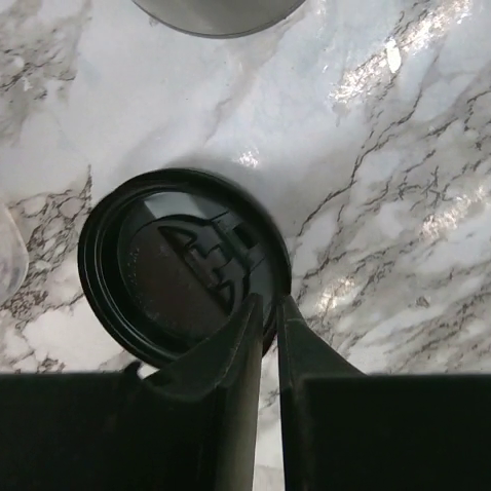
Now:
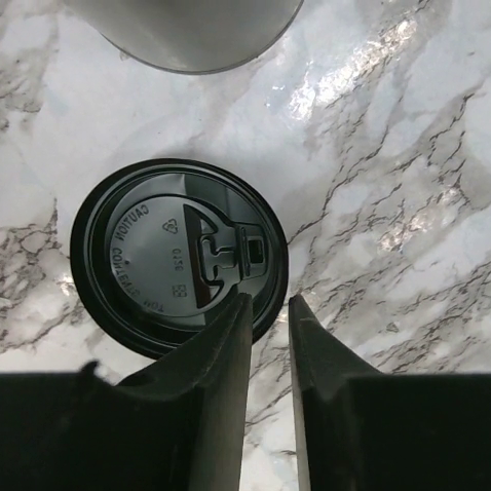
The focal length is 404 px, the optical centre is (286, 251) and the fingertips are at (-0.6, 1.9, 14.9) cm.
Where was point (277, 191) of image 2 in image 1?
[304, 158]
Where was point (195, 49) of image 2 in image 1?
[223, 12]
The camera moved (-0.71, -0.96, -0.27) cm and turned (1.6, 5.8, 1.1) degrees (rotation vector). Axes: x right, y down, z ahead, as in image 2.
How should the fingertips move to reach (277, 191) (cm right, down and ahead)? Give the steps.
Same point in image 1: (304, 158)
Lens distortion: small
Without the rotation = (304, 158) rotated by (-1.6, -5.8, -1.1) degrees = (261, 170)
Shift in y = 170 - 191 = -21 px
Pixels from centre = 170 - 251 = -81 px
Depth = (focal length × move down - pixels from centre × move ahead) / shift = (404 × (-0.96) - (-81) × (-0.27)) / (-21) = (-387.84 - 21.87) / (-21) = -409.71 / (-21) = 19.5 cm
Right of the camera = (x - centre x) × depth / focal length = (277 - 286) × 19.5 / 404 = -0.4 cm
Down from the camera = (y - centre y) × depth / focal length = (191 - 251) × 19.5 / 404 = -2.9 cm
Offset = (right, down, depth) - fingertips = (-0.4, -2.9, 19.5) - (-0.6, 1.9, 14.9) = (0.2, -4.8, 4.6) cm
Is that point where the fingertips would close? no
